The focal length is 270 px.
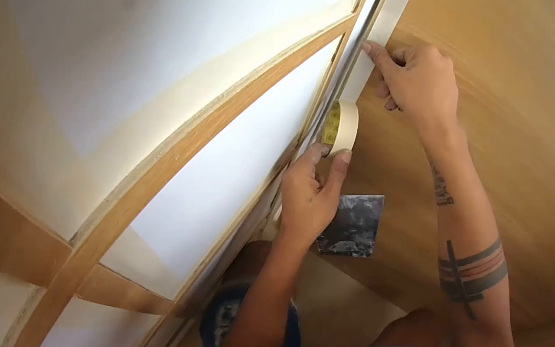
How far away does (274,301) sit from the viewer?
0.348m

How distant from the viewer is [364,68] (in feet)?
1.045

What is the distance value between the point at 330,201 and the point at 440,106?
7.16 inches

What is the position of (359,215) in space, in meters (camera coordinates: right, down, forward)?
(0.114, 0.057, 0.356)

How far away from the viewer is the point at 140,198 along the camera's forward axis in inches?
4.08

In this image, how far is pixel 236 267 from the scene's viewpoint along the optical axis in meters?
0.554

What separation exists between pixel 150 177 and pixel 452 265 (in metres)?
0.300

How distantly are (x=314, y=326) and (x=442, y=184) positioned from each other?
0.660 m

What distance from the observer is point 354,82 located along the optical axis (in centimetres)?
33.3

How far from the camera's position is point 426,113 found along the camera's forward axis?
0.237 meters

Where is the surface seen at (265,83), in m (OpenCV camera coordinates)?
(-0.007, -0.054, 0.155)

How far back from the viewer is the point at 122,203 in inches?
3.66

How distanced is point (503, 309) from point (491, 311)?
1.9cm

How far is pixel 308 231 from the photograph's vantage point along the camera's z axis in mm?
336

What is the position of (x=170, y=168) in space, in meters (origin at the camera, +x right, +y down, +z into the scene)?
(-0.048, -0.003, 0.115)

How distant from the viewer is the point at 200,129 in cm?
12.0
